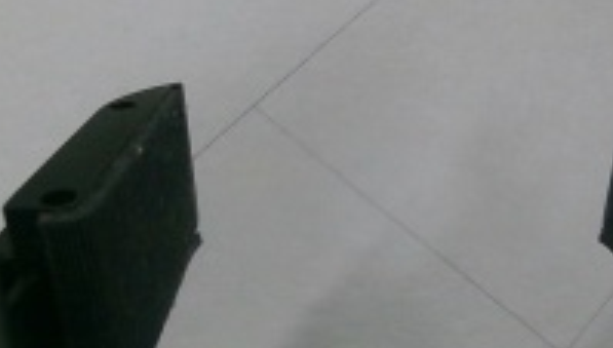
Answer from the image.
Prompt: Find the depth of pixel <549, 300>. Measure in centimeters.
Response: 13.4 centimeters

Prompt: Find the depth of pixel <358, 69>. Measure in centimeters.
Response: 17.1 centimeters

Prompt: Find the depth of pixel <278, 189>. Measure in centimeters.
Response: 15.8 centimeters

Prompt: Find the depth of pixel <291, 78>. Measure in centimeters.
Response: 17.3 centimeters

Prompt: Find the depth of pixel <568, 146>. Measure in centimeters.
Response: 15.0 centimeters

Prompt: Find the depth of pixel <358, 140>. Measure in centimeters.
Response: 16.1 centimeters

